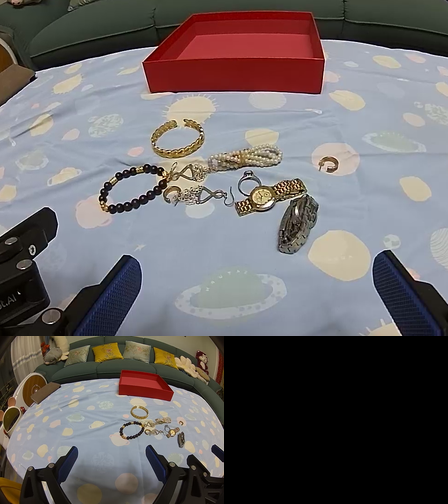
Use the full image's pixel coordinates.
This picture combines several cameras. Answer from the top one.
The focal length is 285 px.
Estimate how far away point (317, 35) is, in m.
0.384
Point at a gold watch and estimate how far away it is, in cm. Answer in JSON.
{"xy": [270, 196], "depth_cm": 23.5}
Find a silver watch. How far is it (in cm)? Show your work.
Location: (296, 224)
Opposite edges: (282, 217), (310, 232)
Span in the image = sqrt((310 - 282)^2 + (232 - 217)^2) = 32 px
True span: about 2.4 cm
Distance from the camera = focal length * true span / span in the image = 285 * 2.4 / 32 = 21.4 cm
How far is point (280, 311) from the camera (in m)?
0.171
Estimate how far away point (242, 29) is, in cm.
51.4
